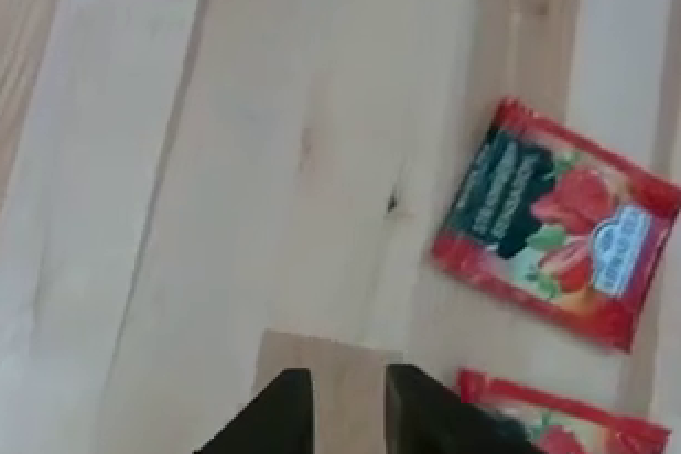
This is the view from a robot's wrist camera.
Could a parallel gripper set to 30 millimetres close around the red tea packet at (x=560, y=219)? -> No
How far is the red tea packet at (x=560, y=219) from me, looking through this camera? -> 9.5 inches
